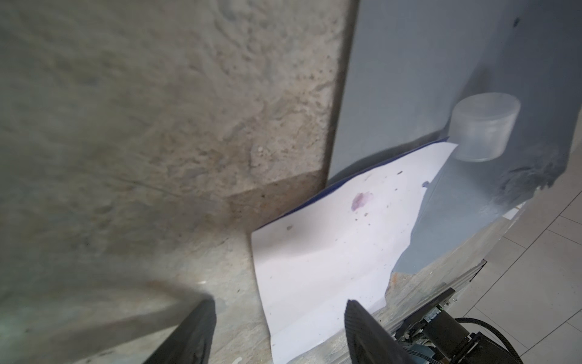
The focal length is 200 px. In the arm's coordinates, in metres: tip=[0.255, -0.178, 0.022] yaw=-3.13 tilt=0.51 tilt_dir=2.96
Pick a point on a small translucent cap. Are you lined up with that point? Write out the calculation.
Small translucent cap: pixel (482, 126)
Where the gripper would land: (263, 282)
Error right in the picture ~ 0.107 m
Error up in the picture ~ 0.068 m
Picture right, in the arm's axes = (cos(yaw), sin(yaw)) = (cos(-3.13), sin(-3.13)) = (-1.000, -0.012)
Picture up, in the arm's axes = (-sin(yaw), cos(yaw)) = (0.012, -1.000)
Move = error right * picture right + error up * picture up = 0.107 * (-1.000, -0.012) + 0.068 * (0.012, -1.000) = (-0.106, -0.069) m
Goal = tip + move = (0.255, -0.178) + (-0.106, -0.069) = (0.149, -0.247) m
Length of the move = sqrt((-0.106)**2 + (-0.069)**2) = 0.126 m
Lined up (within 0.02 m)? 0.126 >= 0.02, so no
